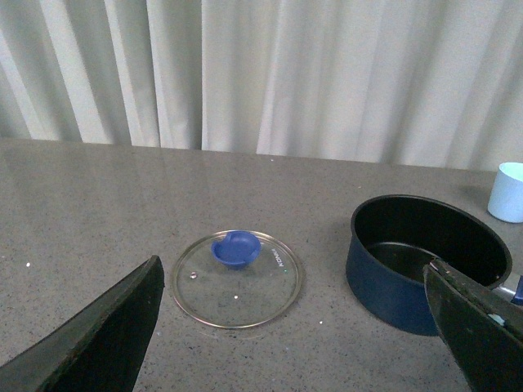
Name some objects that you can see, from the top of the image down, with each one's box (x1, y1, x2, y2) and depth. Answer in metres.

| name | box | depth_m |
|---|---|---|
| light blue cup | [488, 163, 523, 223] | 0.530 |
| dark blue pot | [346, 195, 512, 336] | 0.475 |
| glass pot lid | [172, 230, 303, 328] | 0.422 |

